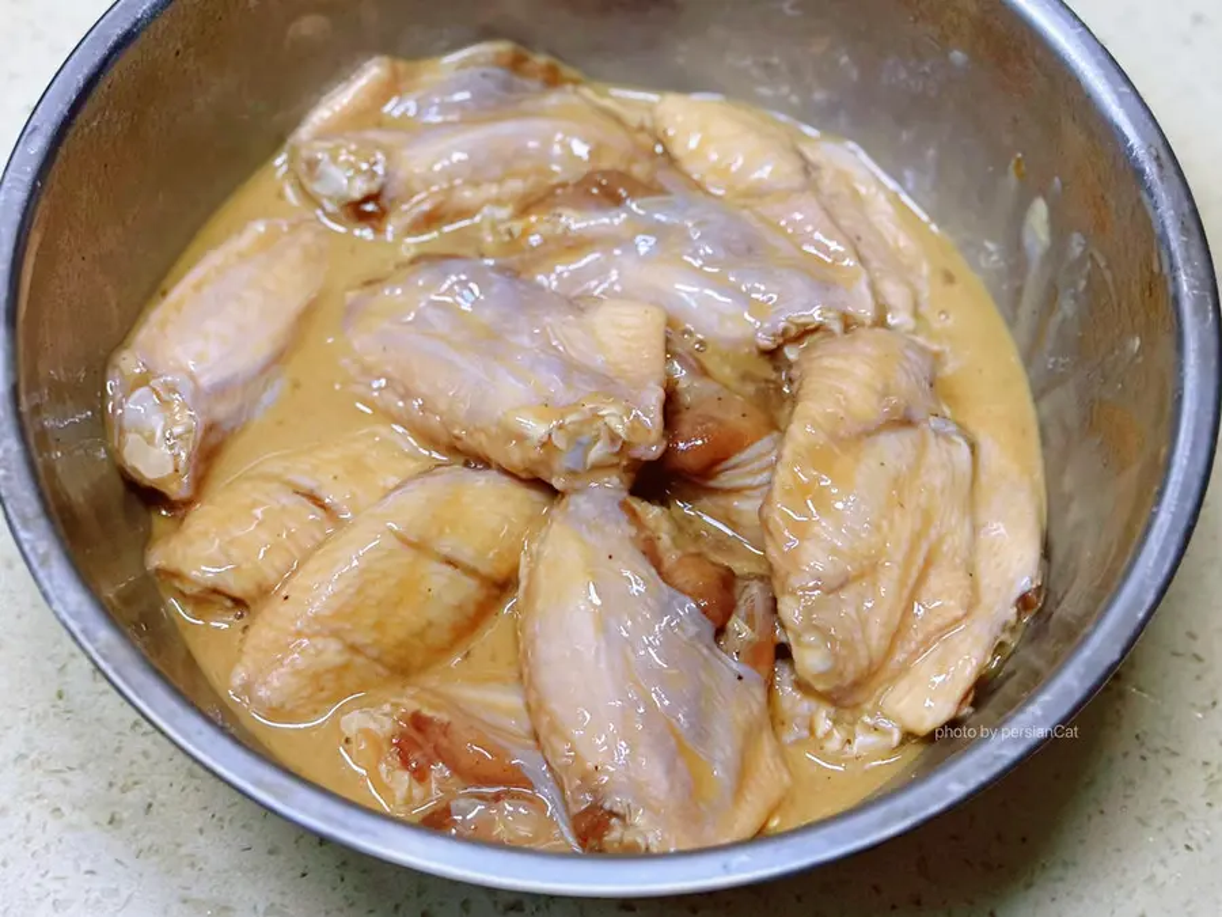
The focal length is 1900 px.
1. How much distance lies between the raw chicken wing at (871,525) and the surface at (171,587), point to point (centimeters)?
roughly 16.1 cm
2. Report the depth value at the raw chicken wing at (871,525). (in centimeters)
roughly 42.0 cm
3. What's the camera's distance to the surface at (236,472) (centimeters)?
roughly 45.4 cm
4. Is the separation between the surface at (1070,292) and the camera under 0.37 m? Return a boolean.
false
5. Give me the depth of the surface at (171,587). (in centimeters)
roughly 43.8 cm
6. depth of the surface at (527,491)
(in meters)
roughly 0.437 m
